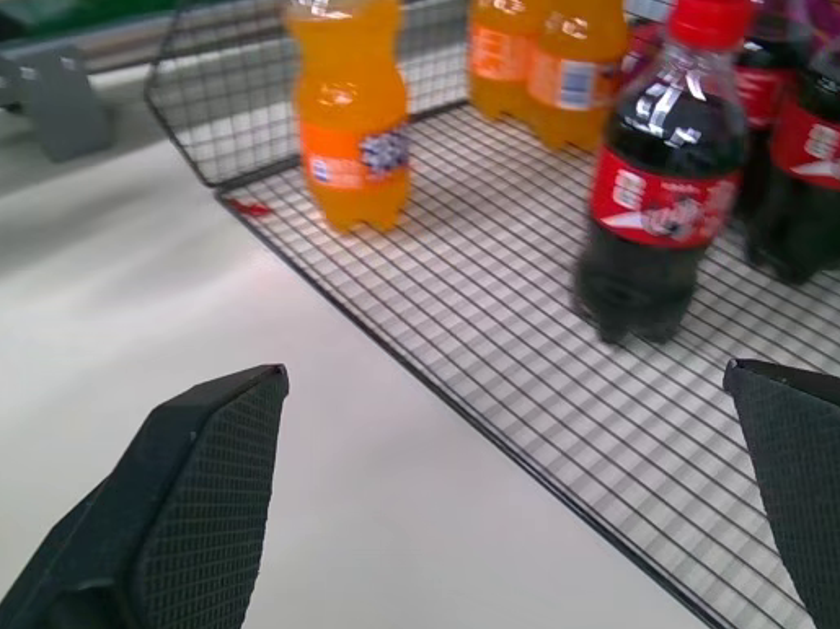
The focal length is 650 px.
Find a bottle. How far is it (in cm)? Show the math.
Pixel: (672, 162)
Edge pixels: (602, 150), (740, 180)
Size in the image = √((740 − 602)² + (180 − 150)²) = 141 px
Physical size ≈ 5.8 cm
Depth = focal length × physical size / size in the image = 650 × 5.8 / 141 = 26.7 cm
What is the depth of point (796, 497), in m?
0.082
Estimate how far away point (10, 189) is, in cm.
39.8
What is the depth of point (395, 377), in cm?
30.3
